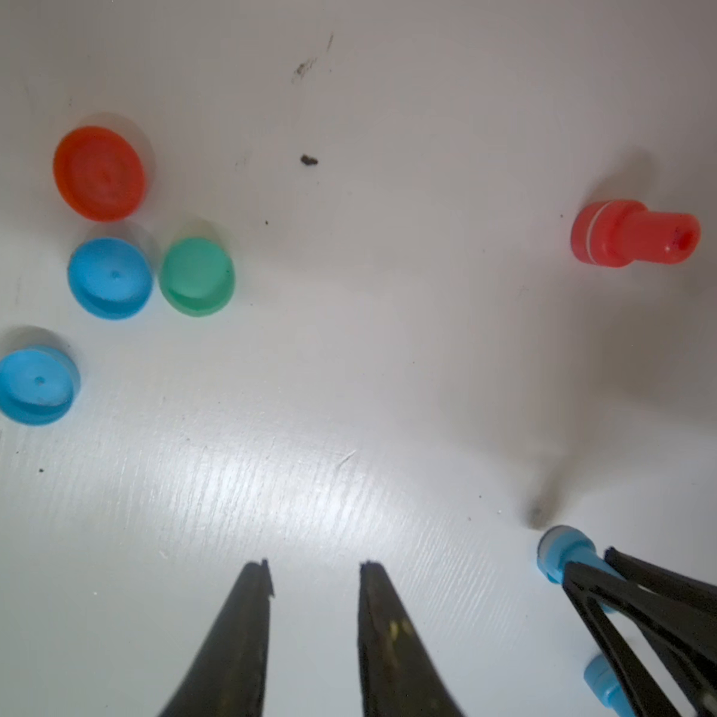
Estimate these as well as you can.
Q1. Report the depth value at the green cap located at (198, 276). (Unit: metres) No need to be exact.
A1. 0.15

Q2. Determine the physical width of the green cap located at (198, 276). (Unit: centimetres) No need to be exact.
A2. 3

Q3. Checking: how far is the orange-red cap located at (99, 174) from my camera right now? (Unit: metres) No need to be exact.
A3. 0.13

